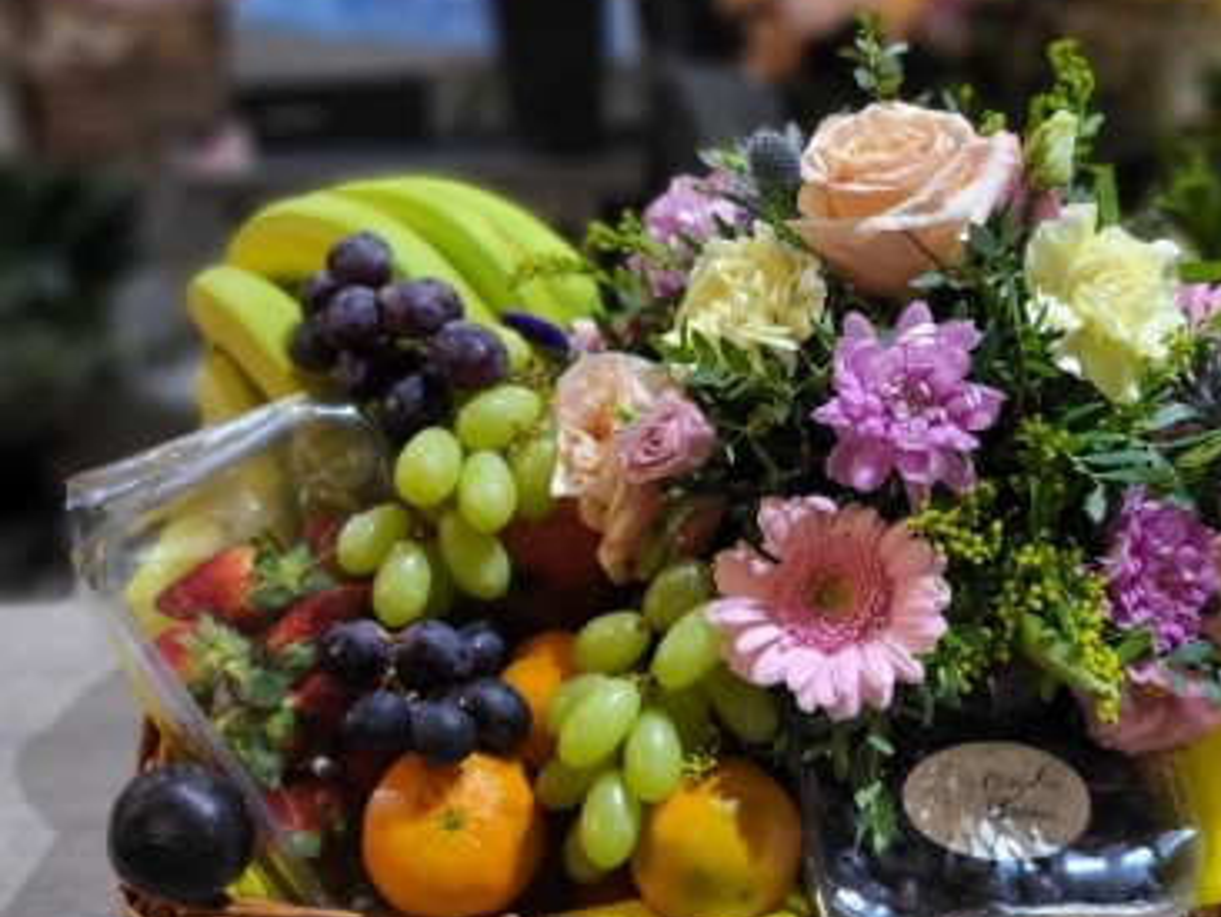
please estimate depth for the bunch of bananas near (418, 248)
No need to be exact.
90 centimetres
